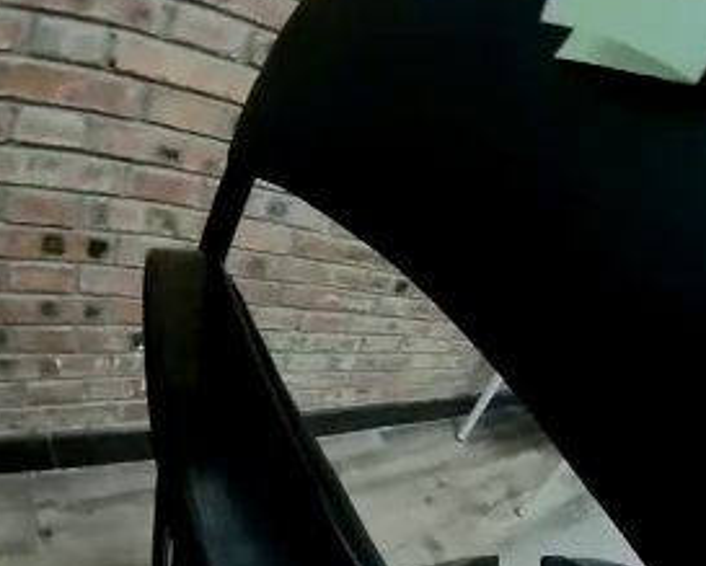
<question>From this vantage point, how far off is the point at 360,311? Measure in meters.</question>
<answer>0.910</answer>
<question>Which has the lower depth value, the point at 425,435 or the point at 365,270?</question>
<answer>point at 365,270</answer>
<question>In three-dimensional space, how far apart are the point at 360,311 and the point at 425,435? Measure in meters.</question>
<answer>0.531</answer>
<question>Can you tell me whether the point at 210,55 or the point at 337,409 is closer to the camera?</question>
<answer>point at 210,55</answer>
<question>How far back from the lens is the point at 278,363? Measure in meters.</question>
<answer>0.893</answer>
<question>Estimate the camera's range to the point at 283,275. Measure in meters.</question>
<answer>0.794</answer>
